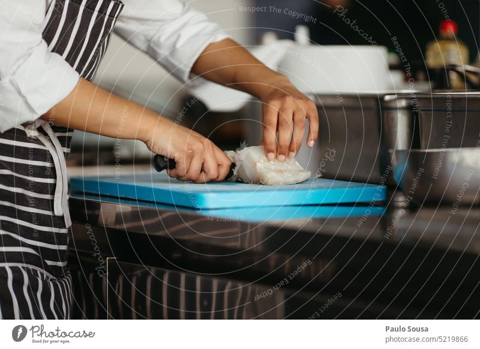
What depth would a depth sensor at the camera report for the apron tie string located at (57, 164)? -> 4.7 feet
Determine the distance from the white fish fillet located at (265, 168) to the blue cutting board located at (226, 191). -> 0.4 feet
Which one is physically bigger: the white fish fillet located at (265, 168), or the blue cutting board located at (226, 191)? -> the blue cutting board
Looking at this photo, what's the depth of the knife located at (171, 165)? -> 4.7 feet
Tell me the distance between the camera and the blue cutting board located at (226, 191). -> 4.5 feet
